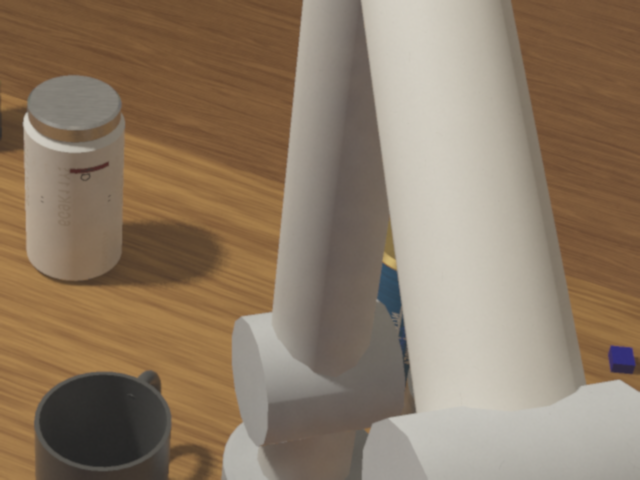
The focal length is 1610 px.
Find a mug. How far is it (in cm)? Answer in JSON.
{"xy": [103, 429], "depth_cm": 108.5}
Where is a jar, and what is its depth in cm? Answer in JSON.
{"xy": [74, 177], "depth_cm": 118.8}
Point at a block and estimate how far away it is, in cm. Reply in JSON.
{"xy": [621, 360], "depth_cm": 123.9}
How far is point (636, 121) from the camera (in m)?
3.187
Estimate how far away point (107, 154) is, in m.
1.189
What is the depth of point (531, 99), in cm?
321.0
